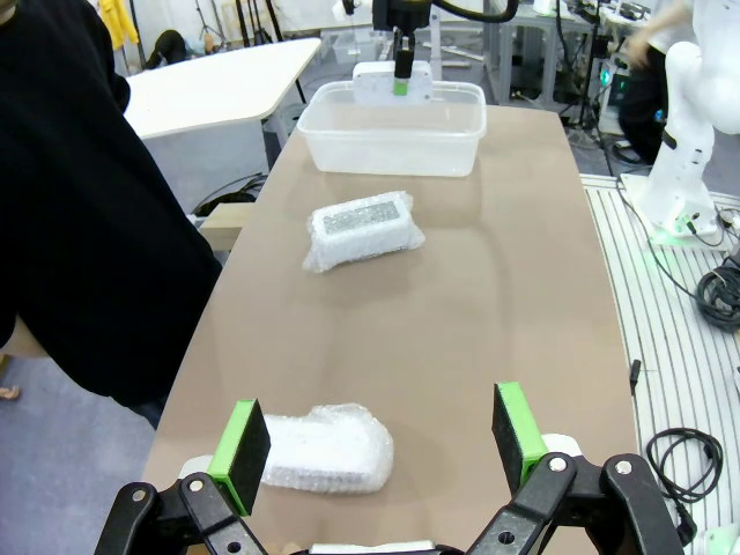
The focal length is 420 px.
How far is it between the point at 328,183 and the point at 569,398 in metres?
0.538

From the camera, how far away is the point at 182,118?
3.365ft

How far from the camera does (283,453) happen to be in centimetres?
37.5

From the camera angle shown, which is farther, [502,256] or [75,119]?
[502,256]

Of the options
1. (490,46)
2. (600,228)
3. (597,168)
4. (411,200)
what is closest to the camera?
(411,200)

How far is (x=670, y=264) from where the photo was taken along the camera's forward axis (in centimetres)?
72.7

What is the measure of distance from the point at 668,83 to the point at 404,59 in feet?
1.799

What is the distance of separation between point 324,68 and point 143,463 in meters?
3.168

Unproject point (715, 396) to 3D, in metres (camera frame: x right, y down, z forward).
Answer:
(0.598, 0.195, 0.542)

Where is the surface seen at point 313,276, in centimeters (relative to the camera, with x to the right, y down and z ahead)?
(-8.8, -1.1, 61.4)

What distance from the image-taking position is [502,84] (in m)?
2.276

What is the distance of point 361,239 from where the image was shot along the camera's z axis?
59.1 centimetres

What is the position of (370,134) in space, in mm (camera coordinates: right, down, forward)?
(-5, -246, 662)

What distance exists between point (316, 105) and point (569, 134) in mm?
2092

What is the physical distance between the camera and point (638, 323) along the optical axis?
653 millimetres

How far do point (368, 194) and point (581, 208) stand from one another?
373 millimetres

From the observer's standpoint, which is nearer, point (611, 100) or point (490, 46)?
point (611, 100)

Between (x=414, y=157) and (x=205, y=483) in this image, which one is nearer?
(x=205, y=483)

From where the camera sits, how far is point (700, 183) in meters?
0.697

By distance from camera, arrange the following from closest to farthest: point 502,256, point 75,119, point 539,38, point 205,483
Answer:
1. point 205,483
2. point 75,119
3. point 502,256
4. point 539,38

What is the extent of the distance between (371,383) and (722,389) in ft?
2.060

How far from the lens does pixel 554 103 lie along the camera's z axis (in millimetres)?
2297

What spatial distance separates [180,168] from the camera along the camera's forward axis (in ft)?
8.168
